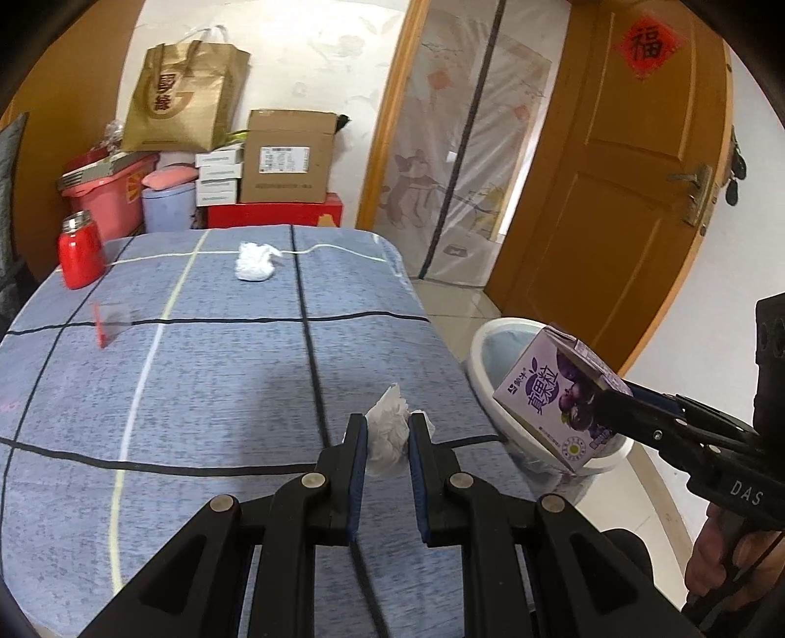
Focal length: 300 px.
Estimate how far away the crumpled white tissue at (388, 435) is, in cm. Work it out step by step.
Physical size ≈ 4.0 cm
Endpoints: (388, 387), (388, 477)
Size in pixels = 477 − 387 = 90 px
Depth = focal length × physical size / size in pixels = 300 × 4.0 / 90 = 13.3 cm
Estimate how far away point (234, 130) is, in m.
0.671
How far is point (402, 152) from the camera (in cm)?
109.5
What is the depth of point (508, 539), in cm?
5.5
